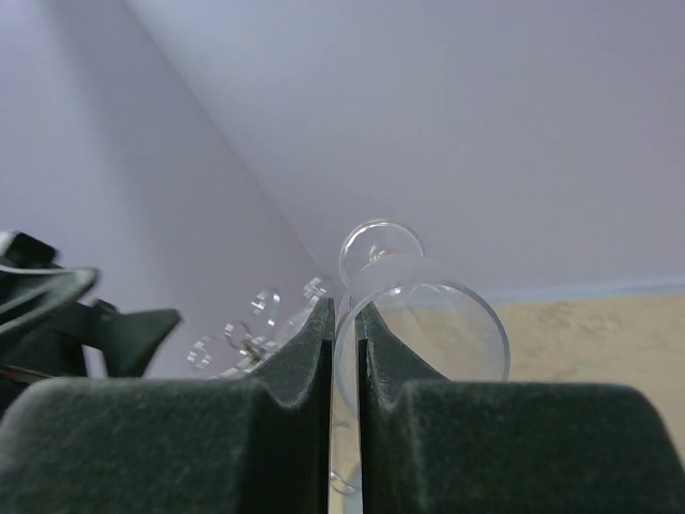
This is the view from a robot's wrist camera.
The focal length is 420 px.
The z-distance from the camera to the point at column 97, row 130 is 76.2 cm.
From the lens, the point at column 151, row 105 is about 83.3 cm away.
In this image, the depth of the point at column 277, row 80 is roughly 76.6 cm.
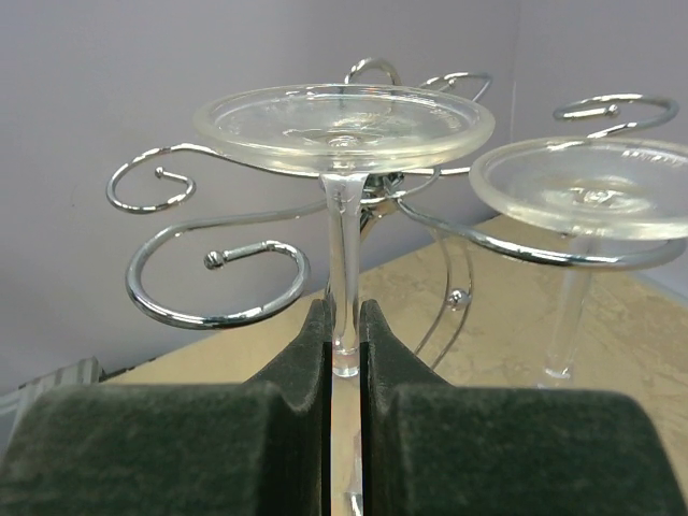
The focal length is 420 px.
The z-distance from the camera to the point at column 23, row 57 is 42.7 cm.
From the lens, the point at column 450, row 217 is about 75.4 cm away.
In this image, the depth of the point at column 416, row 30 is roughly 57.0 cm.
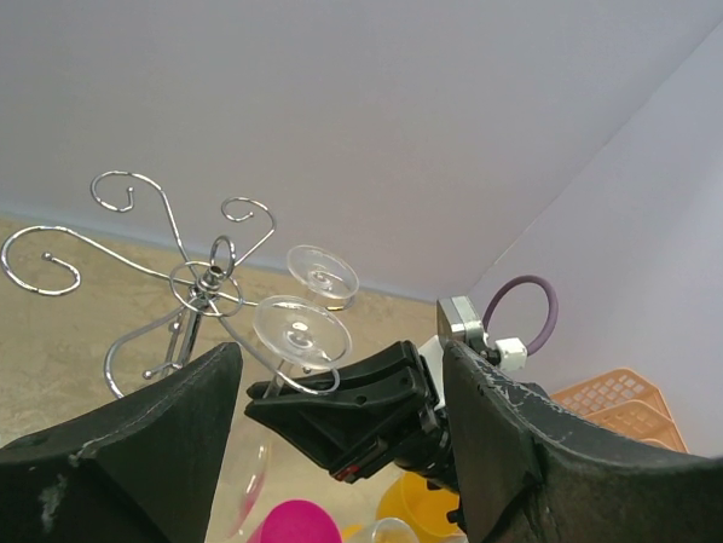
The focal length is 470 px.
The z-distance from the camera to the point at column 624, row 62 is 85.5 cm.
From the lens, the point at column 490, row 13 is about 71.9 cm away.
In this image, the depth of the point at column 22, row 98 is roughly 62.6 cm.
